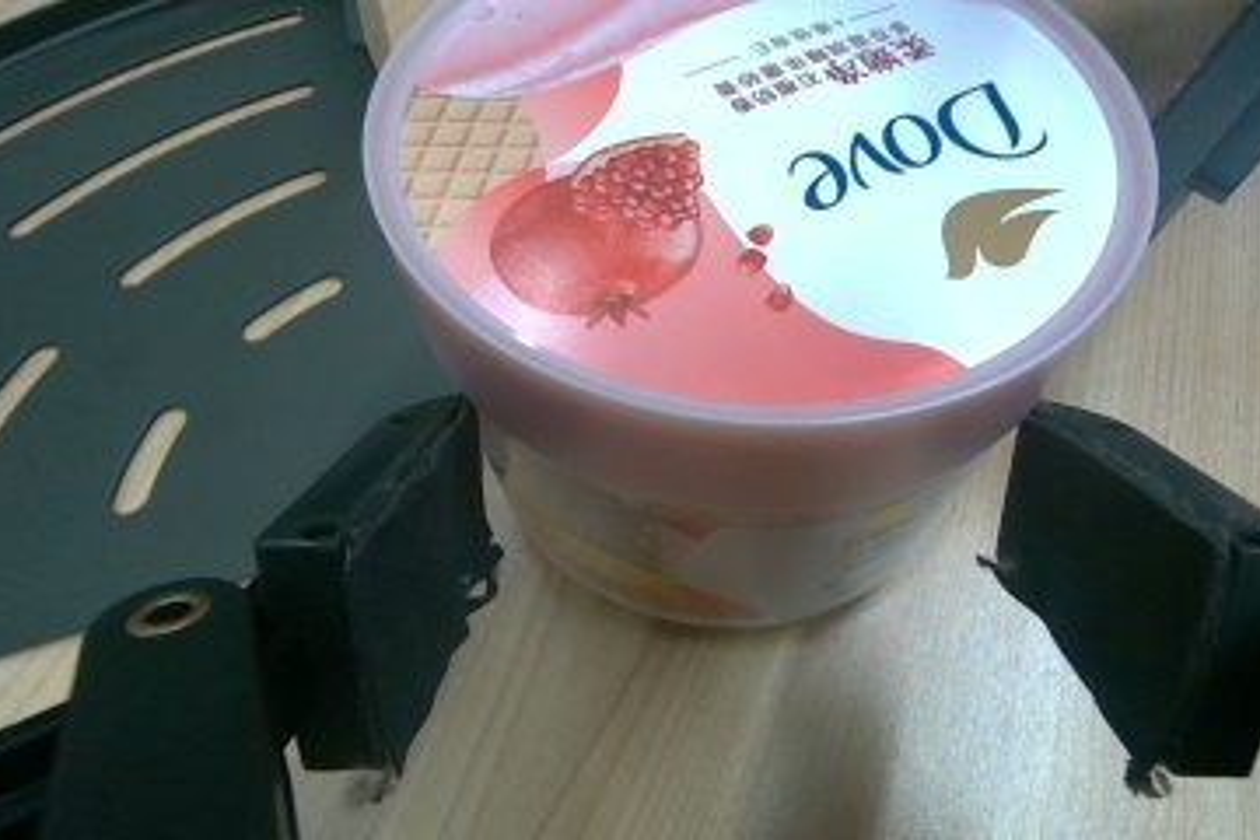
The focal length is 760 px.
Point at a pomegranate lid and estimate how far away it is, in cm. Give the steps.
Location: (820, 218)
Edge pixels: (379, 203), (1149, 203)
Size in pixels = 1149 - 379 = 770 px
Physical size ≈ 7.8 cm
Distance from the camera = focal length × physical size / size in pixels = 760 × 7.8 / 770 = 7.7 cm
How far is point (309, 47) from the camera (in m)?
0.225
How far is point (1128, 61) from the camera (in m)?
0.213
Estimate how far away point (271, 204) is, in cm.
19.2
